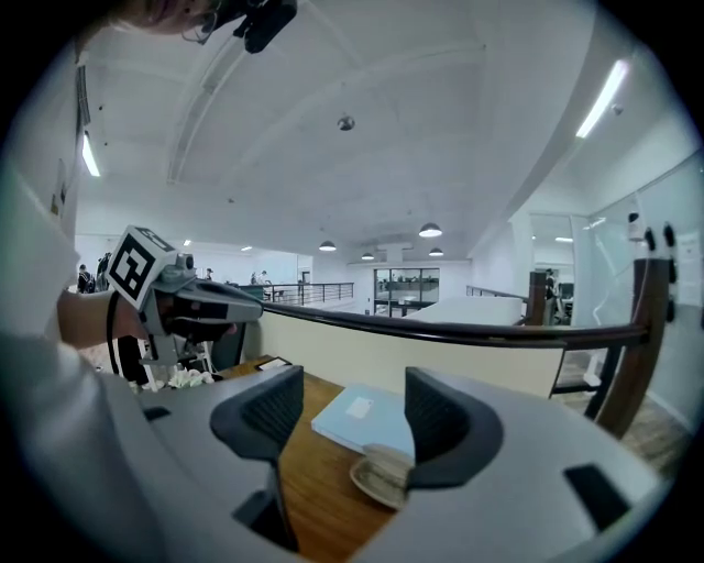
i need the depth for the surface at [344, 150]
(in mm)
2604
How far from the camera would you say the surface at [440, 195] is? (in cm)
372.4
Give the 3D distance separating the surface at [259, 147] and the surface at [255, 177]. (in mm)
987
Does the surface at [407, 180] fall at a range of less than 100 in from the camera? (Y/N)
N
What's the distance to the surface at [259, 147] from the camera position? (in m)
2.337
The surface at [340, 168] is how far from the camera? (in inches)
123.1
